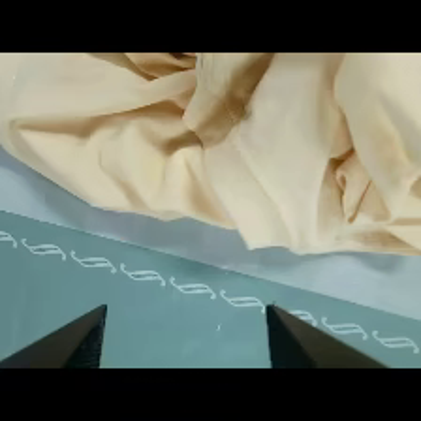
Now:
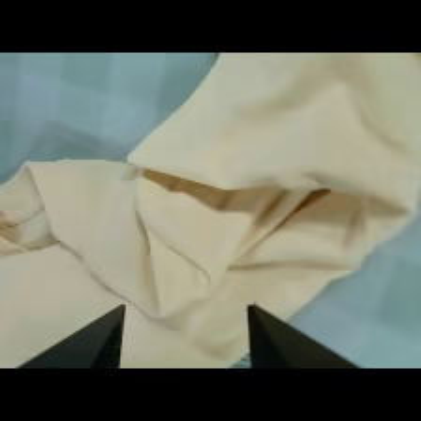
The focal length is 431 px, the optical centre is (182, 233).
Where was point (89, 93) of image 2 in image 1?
out of view
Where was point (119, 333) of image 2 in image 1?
on the gripper
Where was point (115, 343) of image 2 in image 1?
on the gripper
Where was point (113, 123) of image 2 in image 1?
out of view
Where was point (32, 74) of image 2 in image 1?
out of view
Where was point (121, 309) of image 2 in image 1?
on the gripper
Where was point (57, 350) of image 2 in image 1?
on the gripper
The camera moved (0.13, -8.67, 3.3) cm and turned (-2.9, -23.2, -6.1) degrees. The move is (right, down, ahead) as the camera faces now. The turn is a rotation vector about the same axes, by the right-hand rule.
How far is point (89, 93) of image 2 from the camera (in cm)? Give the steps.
Match in image 1: out of view, so can't triangulate
Depth by eye ≈ 29.9 cm
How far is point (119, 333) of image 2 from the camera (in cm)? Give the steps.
Match in image 1: it moves with the camera, so can't triangulate
Depth by eye ≈ 18.0 cm
